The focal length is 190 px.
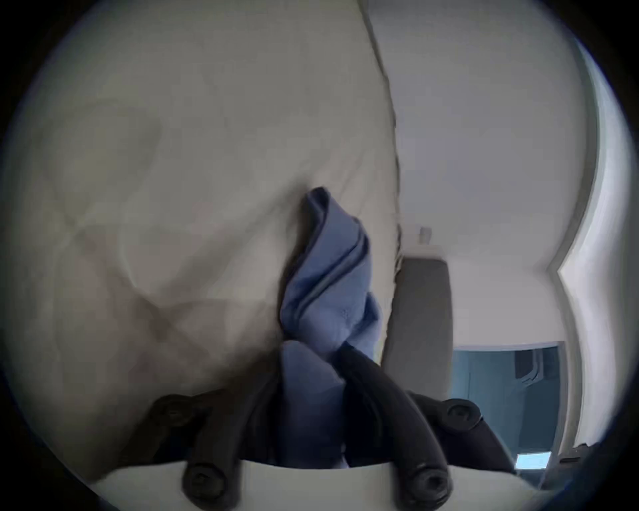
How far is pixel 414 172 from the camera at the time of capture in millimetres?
1181

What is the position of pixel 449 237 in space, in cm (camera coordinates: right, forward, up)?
(112.2, 138.5, 16.3)

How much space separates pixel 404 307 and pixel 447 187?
3.159 ft

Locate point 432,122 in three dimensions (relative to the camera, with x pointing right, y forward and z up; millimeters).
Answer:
(729, 878, 865)

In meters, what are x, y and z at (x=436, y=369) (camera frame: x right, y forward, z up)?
(0.720, 0.888, -0.702)

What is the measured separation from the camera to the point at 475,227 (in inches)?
47.63

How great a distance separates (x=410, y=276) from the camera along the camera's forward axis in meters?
1.518

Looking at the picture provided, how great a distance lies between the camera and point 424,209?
133.8 centimetres

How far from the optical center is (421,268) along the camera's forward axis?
1.543m

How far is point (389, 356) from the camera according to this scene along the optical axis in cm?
107.3

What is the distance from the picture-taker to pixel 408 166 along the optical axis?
1.168 metres

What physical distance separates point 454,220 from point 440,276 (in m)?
0.487

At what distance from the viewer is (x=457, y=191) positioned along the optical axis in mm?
1111

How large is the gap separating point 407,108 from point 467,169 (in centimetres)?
58.4

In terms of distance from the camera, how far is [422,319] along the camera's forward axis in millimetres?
1193
